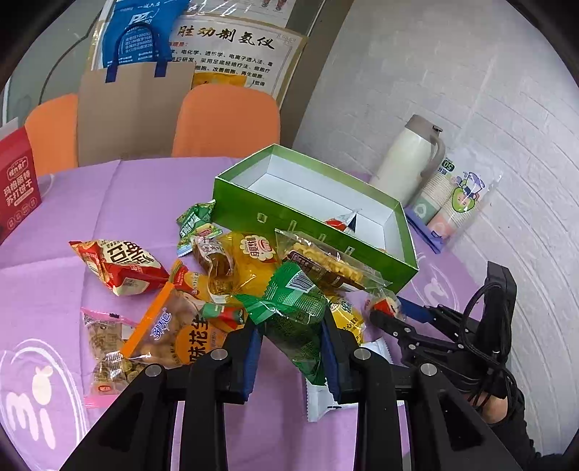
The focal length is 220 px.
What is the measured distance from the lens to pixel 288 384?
178 mm

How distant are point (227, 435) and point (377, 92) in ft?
3.108

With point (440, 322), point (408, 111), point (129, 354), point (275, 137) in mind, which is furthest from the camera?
point (275, 137)

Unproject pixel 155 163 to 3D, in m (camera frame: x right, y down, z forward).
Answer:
(-0.271, -0.184, 0.359)

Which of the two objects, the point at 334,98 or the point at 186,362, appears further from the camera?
the point at 334,98

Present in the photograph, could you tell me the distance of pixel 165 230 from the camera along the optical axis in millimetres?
254

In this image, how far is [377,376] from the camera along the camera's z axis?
0.063 meters

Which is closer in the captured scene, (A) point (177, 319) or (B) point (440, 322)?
(A) point (177, 319)

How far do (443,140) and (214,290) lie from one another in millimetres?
667

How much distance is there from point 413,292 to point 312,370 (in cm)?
28.8

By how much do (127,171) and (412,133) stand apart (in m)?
0.646

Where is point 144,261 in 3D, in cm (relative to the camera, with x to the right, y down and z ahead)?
(-14.3, 0.6, 18.4)

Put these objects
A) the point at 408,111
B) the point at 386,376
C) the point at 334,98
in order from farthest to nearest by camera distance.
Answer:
the point at 334,98, the point at 408,111, the point at 386,376

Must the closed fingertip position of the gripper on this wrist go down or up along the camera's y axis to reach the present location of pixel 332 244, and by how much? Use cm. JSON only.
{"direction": "up", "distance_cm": 4.8}

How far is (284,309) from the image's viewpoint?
10.2 cm

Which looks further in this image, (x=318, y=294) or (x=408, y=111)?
(x=408, y=111)

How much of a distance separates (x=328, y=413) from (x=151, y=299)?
0.203m

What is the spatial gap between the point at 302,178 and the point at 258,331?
386 millimetres

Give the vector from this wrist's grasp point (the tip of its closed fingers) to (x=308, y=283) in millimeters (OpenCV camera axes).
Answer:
(10, -20, -12)

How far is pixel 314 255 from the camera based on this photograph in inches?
7.41

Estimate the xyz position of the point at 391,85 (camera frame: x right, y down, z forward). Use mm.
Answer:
(348, -586, 547)

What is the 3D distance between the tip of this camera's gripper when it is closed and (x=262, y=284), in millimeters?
69

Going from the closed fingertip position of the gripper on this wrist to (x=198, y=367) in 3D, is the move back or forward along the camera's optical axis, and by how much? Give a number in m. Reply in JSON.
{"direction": "back", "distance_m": 0.066}

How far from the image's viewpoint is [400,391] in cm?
6.1

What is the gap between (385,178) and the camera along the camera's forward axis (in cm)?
53.4

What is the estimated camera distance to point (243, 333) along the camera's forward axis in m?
0.090

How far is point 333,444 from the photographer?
0.143 meters
